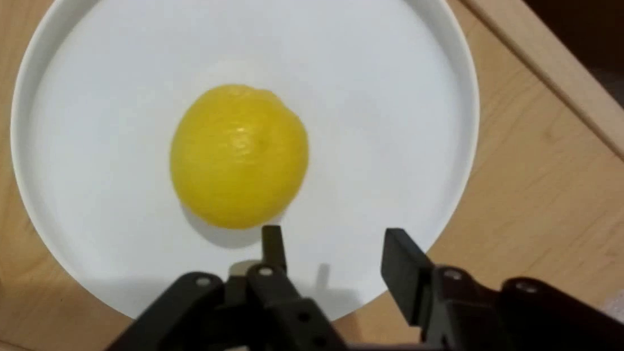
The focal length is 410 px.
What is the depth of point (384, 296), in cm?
33.0
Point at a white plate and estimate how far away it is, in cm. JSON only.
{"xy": [362, 61], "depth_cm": 22.0}
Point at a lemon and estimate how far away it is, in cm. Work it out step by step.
Location: (239, 148)
Edges: (223, 227), (254, 88)
Span in the image = √((254 - 223)² + (227 - 88)²) = 142 px
Actual span ≈ 6.7 cm
Distance = focal length × actual span / span in the image = 410 × 6.7 / 142 = 19.3 cm
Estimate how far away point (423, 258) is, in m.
0.140
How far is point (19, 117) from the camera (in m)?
0.207
